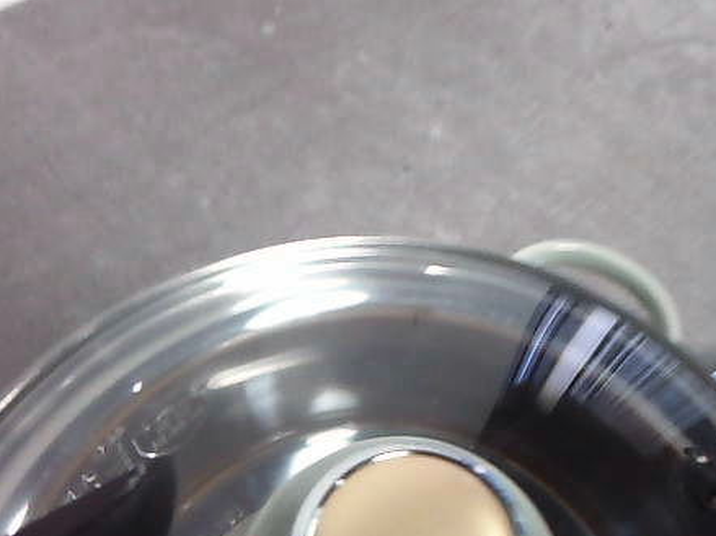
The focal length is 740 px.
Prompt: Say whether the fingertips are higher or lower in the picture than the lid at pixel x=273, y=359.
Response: Lower

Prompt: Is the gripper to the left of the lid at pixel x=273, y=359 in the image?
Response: No

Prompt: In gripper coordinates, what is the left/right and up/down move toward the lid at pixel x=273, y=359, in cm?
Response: 5.0cm to the left / 2.2cm down

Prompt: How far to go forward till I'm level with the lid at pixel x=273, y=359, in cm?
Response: 10.5cm

